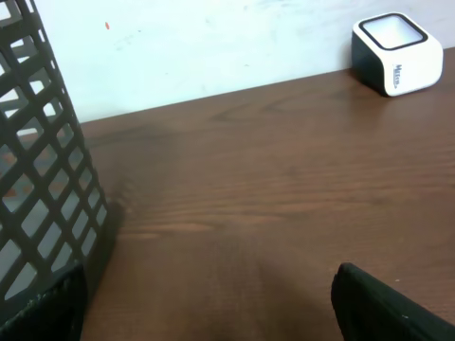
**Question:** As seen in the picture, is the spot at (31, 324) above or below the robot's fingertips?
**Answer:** The spot at (31, 324) appears below the robot's fingertips in the picture.

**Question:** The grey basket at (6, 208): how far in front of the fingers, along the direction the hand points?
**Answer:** That'd be 80 millimeters.

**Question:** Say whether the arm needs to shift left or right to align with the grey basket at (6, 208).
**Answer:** Easy: left.

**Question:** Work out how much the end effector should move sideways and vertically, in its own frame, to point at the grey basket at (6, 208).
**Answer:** Go 117 millimeters to the left and 27 millimeters down.

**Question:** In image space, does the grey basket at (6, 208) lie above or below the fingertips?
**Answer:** In the picture, the grey basket at (6, 208) is above the fingertips.

